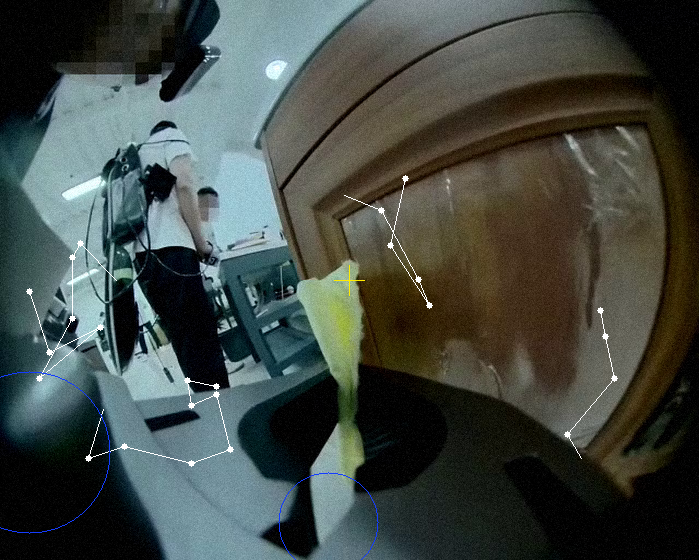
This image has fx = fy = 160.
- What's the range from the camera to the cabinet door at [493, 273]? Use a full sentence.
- Seen from the camera, the cabinet door at [493, 273] lies at a depth of 5.7 centimeters.
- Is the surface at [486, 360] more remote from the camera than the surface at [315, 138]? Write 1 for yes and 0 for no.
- 0
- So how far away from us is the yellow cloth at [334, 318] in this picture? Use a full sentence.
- The camera is separated from the yellow cloth at [334, 318] by 7.9 centimeters.
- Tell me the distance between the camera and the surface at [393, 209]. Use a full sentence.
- Looking through the camera, the surface at [393, 209] is about 7.9 centimeters away.
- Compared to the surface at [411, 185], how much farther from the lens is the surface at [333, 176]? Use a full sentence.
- The depth of the surface at [333, 176] minus the depth of the surface at [411, 185] comes out to 2.3 centimeters.
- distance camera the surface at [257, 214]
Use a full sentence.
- The camera is separated from the surface at [257, 214] by 330.6 centimeters.
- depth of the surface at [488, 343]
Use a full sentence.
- The scene depth at the surface at [488, 343] is 6.5 centimeters.
